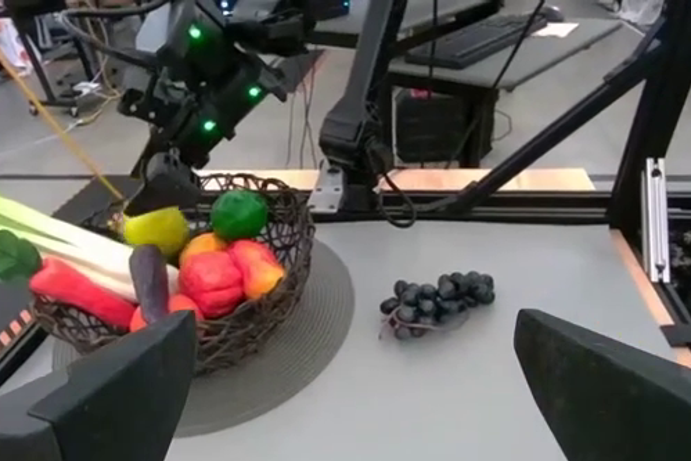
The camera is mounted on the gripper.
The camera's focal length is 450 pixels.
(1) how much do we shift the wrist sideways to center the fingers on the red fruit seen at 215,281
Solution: Left by 0.120 m
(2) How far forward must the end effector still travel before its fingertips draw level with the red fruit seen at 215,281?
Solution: About 0.351 m
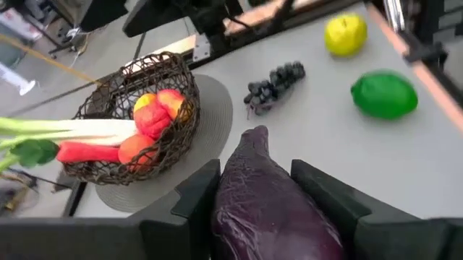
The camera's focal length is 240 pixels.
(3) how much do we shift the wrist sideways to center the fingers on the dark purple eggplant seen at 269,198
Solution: Right by 0.001 m
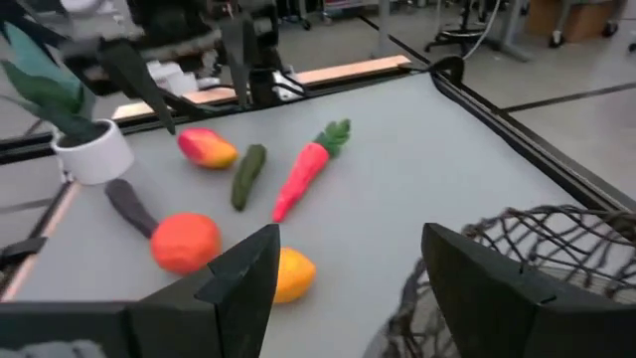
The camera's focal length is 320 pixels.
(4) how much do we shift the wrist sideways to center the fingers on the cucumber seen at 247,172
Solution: Left by 0.118 m
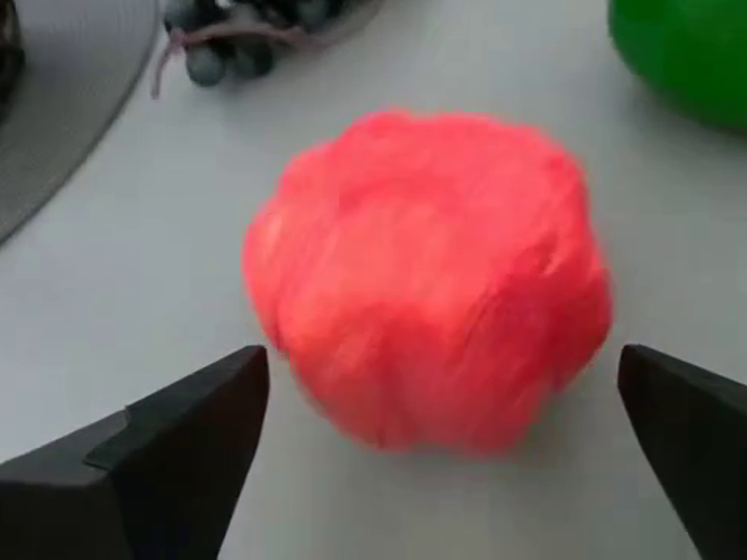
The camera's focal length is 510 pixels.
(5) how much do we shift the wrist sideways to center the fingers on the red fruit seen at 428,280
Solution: Left by 0.004 m
